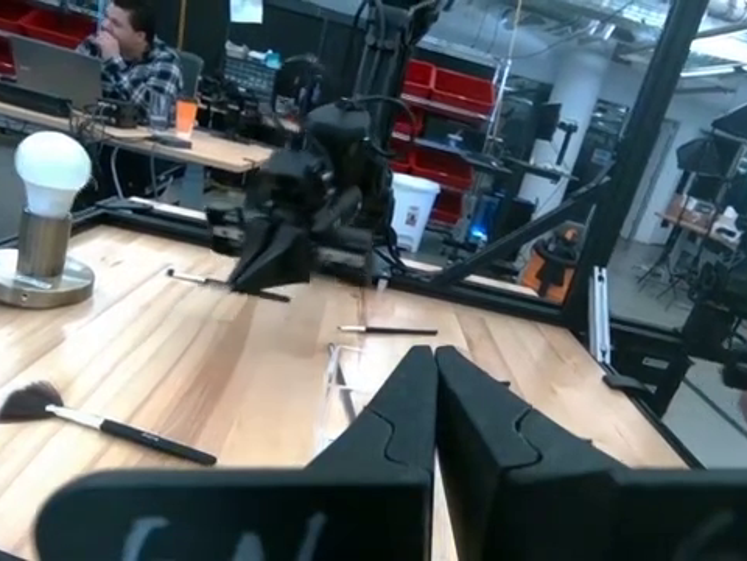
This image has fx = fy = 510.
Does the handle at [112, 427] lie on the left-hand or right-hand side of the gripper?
left
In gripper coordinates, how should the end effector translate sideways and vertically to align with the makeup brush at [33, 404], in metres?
left: 0.257 m, down: 0.140 m
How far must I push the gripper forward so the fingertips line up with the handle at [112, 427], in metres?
0.190 m
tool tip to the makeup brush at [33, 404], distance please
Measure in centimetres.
35.4 cm
